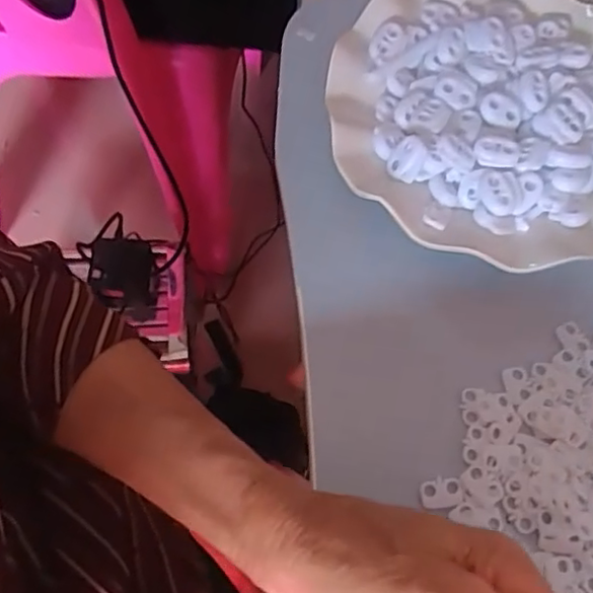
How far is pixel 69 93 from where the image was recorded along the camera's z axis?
1.467 metres

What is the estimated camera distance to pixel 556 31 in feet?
1.161

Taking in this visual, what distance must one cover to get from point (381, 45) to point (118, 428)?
0.768ft

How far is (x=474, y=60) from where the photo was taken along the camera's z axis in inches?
13.45

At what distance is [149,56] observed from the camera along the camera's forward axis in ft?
2.671

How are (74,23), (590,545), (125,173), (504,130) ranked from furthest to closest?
(125,173), (74,23), (504,130), (590,545)

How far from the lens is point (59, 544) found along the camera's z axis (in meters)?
0.342

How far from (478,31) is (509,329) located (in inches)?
6.22

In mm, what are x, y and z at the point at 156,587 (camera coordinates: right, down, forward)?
(-84, 175, 374)

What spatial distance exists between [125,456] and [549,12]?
0.318 metres

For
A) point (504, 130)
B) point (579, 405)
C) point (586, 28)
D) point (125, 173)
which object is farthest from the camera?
point (125, 173)

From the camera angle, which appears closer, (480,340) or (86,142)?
(480,340)

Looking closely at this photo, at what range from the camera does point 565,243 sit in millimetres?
311

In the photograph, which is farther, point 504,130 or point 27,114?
point 27,114

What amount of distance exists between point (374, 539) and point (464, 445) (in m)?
0.096

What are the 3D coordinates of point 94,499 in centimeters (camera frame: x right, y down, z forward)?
(-11.4, 11.5, 36.0)

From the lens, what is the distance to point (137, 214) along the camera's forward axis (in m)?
1.576

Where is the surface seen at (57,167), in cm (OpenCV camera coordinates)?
(-55.8, -29.4, 159.3)

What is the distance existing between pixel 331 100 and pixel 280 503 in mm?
208

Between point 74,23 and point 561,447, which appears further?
point 74,23

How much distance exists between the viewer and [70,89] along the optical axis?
4.780 feet

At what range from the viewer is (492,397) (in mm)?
286

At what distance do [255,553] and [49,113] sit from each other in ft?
4.905
